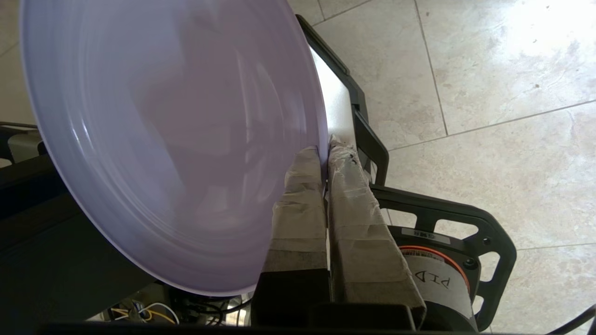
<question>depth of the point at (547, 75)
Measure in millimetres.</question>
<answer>I'd estimate 569mm.</answer>
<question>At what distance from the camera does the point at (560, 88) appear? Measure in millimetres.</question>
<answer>The camera is 571mm from the point at (560, 88).</answer>
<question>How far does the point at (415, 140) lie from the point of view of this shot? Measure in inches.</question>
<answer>About 27.6in from the camera.</answer>
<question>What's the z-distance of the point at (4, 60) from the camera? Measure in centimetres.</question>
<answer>100.4cm from the camera.</answer>
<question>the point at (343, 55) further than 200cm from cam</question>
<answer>No.</answer>
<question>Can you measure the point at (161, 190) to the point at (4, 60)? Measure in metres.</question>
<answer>Looks like 1.254m.</answer>
